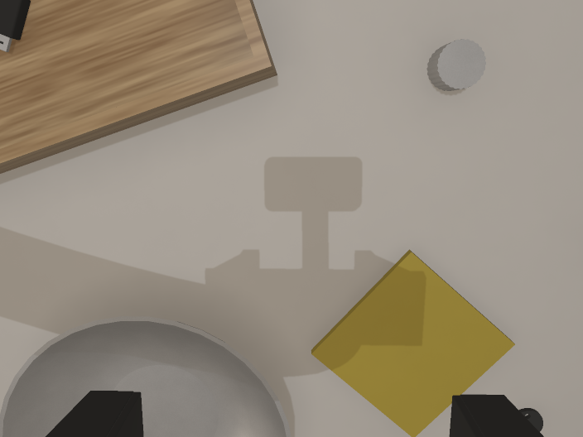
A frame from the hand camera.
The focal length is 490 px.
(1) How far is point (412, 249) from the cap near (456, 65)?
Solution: 4.7 inches
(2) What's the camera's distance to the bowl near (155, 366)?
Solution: 13.6 inches
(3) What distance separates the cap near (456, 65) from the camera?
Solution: 11.0 inches
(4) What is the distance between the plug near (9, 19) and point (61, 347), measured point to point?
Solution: 8.0 inches
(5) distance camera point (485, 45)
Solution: 11.8 inches
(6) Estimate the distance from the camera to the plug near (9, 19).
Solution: 11.4 inches
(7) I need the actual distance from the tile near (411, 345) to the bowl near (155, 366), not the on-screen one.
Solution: 7.1 inches
